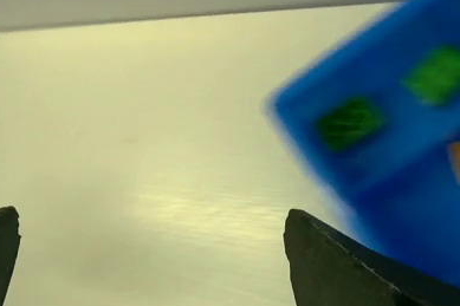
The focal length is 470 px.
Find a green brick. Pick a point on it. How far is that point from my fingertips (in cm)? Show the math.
Where the fingertips would meet: pixel (150, 218), depth ≈ 14.9 cm
Green brick: pixel (355, 118), depth ≈ 38.3 cm
Ahead = object depth - fingertip depth = 38.3 - 14.9 = 23.4 cm
Right of the fingertips ≈ 16.1 cm
Down from the fingertips ≈ -5.3 cm
Distance = √(ahead² + right² + down²) = √(23.4² + 16.1² + (-5.3)²) = 28.9 cm
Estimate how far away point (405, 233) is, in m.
0.368
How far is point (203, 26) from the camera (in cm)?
50.6
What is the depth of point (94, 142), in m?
0.553
